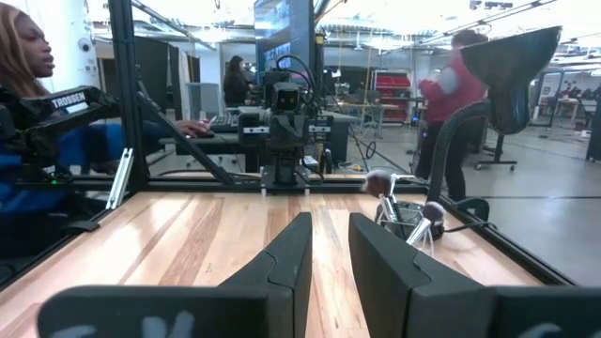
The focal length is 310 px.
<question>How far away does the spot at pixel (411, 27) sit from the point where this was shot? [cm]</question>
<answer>457.5 centimeters</answer>
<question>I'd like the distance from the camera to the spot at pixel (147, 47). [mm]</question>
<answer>3530 millimeters</answer>
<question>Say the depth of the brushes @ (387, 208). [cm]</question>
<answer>45.7 centimeters</answer>
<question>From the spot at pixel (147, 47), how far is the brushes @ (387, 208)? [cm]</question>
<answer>392.2 centimeters</answer>
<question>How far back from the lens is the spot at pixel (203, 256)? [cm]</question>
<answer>46.8 centimeters</answer>
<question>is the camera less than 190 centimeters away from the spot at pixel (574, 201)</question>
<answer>No</answer>
